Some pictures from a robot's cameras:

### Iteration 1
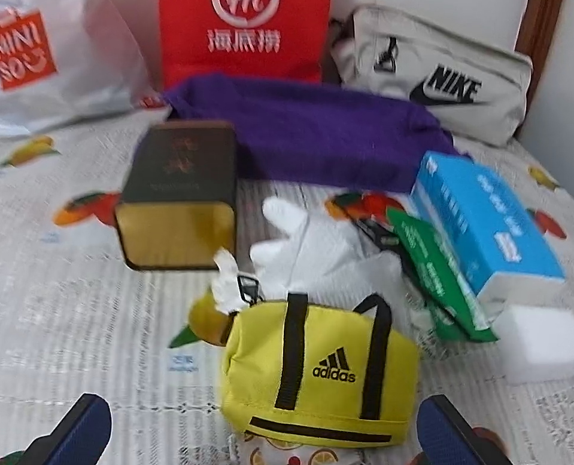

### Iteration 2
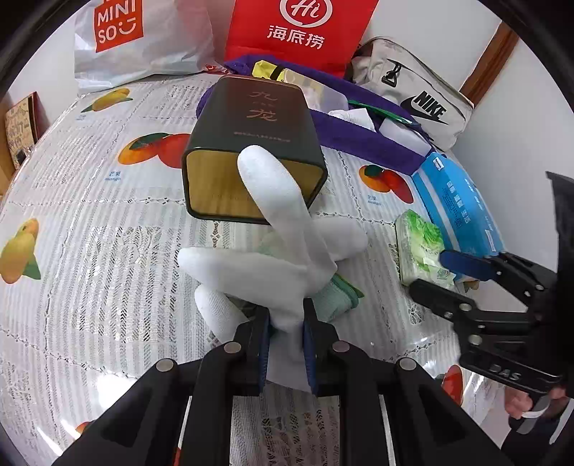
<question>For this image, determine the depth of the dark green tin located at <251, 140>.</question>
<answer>around 103 millimetres</answer>
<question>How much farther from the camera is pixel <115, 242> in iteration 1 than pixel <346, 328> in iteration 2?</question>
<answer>135 millimetres</answer>
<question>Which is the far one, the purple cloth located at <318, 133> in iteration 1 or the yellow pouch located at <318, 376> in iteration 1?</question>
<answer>the purple cloth</answer>
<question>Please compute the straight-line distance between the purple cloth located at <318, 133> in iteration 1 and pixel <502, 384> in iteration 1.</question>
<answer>around 334 millimetres</answer>
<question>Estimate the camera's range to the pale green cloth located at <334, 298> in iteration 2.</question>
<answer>around 135 millimetres</answer>
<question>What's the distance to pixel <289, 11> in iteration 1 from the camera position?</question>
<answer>around 431 millimetres</answer>
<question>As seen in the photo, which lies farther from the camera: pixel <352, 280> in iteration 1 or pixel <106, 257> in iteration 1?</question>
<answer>pixel <106, 257> in iteration 1</answer>
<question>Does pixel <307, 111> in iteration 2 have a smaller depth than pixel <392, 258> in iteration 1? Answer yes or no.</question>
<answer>yes</answer>
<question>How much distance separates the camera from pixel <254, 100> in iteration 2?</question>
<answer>around 126 millimetres</answer>
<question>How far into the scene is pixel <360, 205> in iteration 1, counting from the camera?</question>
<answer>around 343 millimetres</answer>
